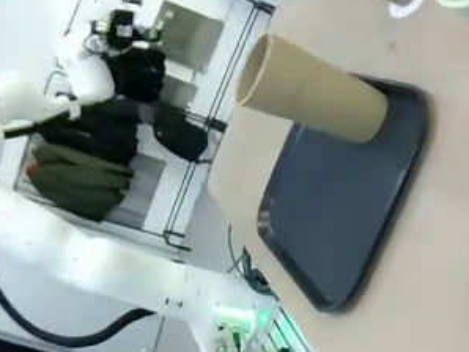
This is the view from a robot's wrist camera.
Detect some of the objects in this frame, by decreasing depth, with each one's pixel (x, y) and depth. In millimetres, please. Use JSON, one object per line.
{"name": "dark hanging clothes", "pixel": [77, 183], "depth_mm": 3963}
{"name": "dark hanging clothes", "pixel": [139, 74], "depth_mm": 3929}
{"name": "dark hanging clothes", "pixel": [107, 131], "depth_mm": 3922}
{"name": "black tray", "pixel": [329, 205], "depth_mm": 695}
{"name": "brown paper cup", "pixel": [280, 79], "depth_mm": 573}

